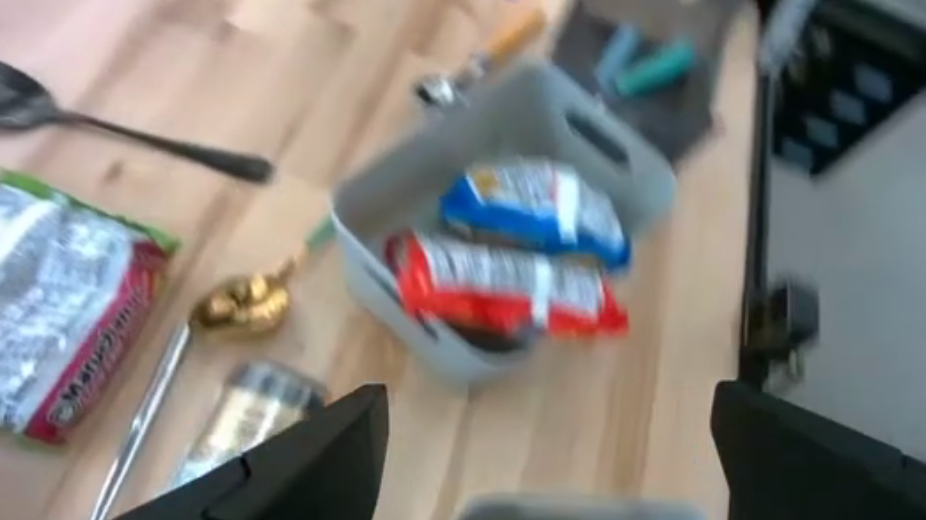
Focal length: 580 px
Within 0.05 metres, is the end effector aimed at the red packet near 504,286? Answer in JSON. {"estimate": true}
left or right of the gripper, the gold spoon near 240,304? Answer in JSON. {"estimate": "left"}
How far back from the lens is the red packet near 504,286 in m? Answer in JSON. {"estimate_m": 0.277}
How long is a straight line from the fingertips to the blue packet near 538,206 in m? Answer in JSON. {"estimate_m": 0.213}
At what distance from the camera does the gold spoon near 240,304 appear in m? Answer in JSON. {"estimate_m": 0.321}
